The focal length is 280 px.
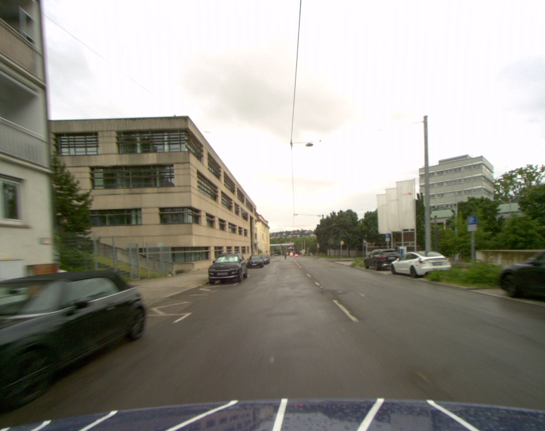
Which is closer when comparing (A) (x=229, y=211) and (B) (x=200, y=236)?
(B) (x=200, y=236)

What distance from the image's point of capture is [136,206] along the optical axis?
102 feet

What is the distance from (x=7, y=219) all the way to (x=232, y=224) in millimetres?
44798

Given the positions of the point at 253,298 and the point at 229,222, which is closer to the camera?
the point at 253,298

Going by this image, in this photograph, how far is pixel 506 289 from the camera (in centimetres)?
812

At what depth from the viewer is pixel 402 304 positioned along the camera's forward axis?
8.18 meters

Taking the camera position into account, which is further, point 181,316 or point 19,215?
point 19,215

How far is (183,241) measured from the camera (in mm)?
30362

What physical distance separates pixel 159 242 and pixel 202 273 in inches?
280

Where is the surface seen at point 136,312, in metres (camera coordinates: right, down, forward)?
(-2.70, 1.94, 5.55)

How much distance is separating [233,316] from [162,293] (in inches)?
268

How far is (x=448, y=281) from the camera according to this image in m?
11.5

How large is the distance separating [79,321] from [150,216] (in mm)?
28587

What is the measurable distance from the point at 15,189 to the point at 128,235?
22.5m

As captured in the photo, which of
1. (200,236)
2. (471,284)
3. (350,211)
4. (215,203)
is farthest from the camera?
(350,211)

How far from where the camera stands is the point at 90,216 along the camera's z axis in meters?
17.6

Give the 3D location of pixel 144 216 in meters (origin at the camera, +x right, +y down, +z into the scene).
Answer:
(-13.42, 0.24, 30.85)

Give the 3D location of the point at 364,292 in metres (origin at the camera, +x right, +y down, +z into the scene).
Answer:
(3.63, 3.04, 10.79)

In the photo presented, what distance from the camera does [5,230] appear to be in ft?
26.8

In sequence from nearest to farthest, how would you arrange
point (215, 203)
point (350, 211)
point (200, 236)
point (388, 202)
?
point (388, 202)
point (200, 236)
point (215, 203)
point (350, 211)

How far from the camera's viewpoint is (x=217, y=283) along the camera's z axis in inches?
712

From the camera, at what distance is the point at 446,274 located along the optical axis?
454 inches

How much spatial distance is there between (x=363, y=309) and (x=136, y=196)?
95.6ft
